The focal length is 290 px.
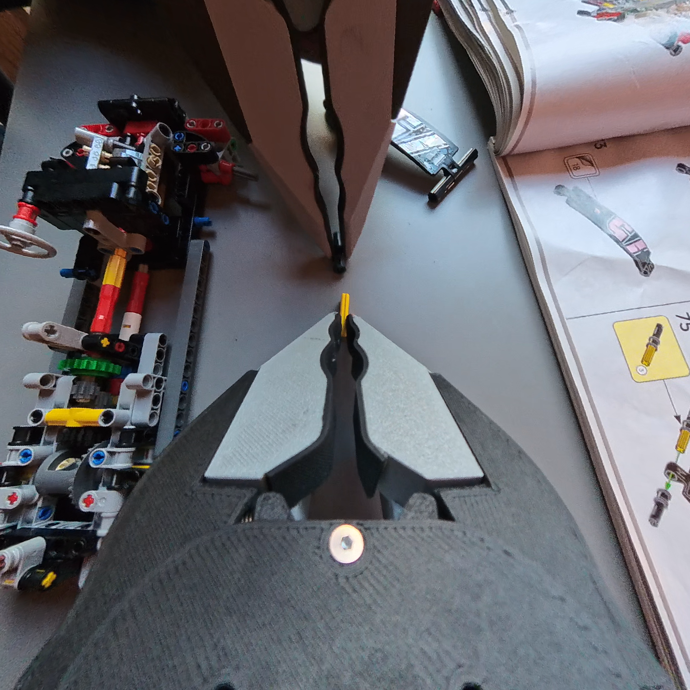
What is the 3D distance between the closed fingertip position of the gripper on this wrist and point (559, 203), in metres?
0.137

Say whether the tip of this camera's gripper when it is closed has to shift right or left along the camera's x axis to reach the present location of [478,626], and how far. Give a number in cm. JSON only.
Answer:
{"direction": "right", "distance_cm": 1.9}

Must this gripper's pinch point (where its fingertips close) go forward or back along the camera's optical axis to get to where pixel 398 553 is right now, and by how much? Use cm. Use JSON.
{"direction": "back", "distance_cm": 10.4}

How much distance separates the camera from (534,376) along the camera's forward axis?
0.144m

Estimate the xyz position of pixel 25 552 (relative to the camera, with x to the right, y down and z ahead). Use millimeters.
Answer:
(-116, 75, 105)

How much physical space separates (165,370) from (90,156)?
4.61 inches

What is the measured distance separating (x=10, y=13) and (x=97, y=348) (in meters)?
1.018

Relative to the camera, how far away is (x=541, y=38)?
0.146 metres

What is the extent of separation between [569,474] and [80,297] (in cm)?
26.3

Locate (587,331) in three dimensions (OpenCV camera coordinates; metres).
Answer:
(0.120, -0.006, 0.143)

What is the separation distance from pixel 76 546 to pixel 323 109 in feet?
0.873

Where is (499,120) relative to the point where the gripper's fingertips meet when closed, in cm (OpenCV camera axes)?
(8.8, -11.3, 1.0)

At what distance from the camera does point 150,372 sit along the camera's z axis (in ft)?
0.474

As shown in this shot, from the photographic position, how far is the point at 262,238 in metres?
0.174

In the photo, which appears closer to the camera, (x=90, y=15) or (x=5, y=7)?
(x=90, y=15)

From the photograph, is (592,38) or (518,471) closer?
(518,471)

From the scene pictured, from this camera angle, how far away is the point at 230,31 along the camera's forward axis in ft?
0.322

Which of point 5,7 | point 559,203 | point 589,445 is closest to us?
point 589,445

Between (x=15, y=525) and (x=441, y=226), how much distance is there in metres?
0.247

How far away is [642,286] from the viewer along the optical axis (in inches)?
5.77

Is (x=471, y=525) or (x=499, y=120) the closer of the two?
(x=471, y=525)

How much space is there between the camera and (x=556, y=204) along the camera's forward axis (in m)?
0.162

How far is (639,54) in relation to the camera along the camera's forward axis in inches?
5.39

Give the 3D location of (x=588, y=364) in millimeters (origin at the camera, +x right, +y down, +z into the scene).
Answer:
(117, 10, 139)

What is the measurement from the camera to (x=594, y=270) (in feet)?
0.493

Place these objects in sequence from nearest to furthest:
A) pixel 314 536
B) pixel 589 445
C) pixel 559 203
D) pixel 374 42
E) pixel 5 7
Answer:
pixel 314 536 → pixel 374 42 → pixel 589 445 → pixel 559 203 → pixel 5 7

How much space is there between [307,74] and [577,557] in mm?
284
